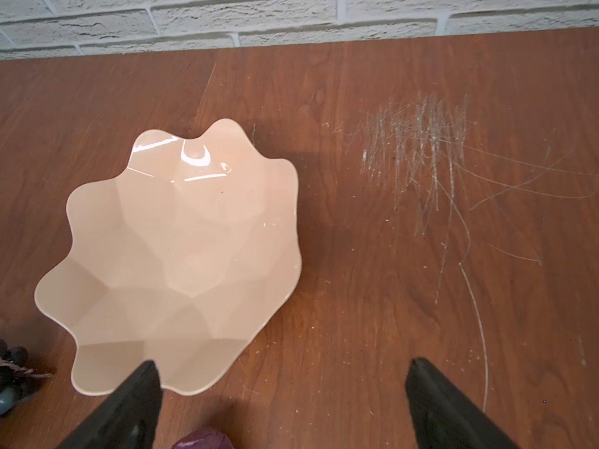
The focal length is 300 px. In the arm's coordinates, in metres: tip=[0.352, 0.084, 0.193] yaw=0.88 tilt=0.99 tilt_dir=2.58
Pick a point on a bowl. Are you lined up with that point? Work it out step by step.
Bowl: pixel (178, 271)
Spot straight below the gripper: (322, 380)
Gap right in the picture ≈ -0.147 m
Gap up in the picture ≈ 0.098 m
Picture right, in the arm's axes = (cos(yaw), sin(yaw)) = (cos(0.88), sin(0.88)) = (0.637, 0.771)
Picture up, in the arm's axes = (-sin(yaw), cos(yaw)) = (-0.771, 0.637)
Move = gap right × picture right + gap up × picture up = -0.147 × (0.637, 0.771) + 0.098 × (-0.771, 0.637) = (-0.169, -0.051) m
Target = tip + move = (0.352, 0.084) + (-0.169, -0.051) = (0.183, 0.033) m
Distance to move = √((-0.169)² + (-0.051)²) = 0.177 m
Lined up (within 0.02 m)? 0.177 ≥ 0.02, so no
